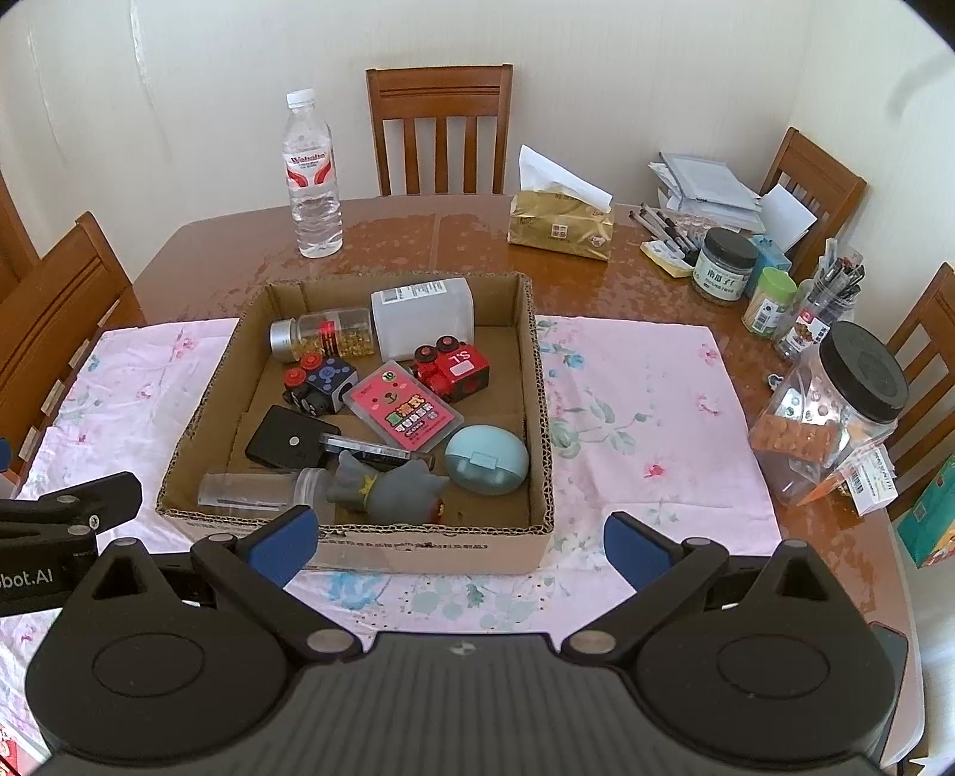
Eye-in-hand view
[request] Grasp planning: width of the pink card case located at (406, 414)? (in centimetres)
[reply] 5.1 cm.
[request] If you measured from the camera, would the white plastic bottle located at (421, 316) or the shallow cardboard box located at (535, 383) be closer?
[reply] The shallow cardboard box.
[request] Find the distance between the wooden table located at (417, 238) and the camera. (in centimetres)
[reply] 55.9 cm.
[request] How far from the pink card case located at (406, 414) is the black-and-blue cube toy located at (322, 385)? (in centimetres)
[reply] 7.3 cm.
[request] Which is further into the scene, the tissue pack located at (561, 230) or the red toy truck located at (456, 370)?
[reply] The tissue pack.
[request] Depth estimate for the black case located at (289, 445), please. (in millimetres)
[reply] 325 mm.
